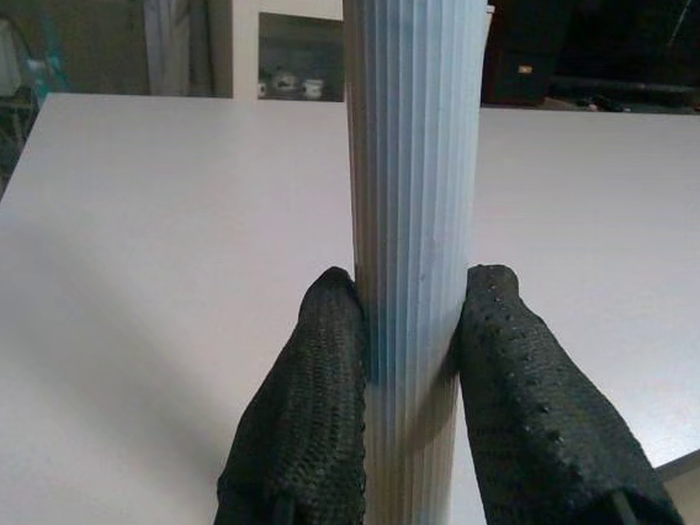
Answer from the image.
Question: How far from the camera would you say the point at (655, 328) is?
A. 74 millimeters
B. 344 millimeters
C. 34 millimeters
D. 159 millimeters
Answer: B

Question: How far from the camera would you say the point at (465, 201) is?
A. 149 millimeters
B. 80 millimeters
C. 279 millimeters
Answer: B

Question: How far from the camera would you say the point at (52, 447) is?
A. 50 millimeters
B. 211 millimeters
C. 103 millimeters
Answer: B

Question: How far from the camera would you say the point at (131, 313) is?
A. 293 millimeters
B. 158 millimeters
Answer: A

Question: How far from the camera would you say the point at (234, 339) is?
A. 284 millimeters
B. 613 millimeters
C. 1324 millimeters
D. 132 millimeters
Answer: A

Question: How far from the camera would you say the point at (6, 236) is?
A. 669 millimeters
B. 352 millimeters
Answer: B

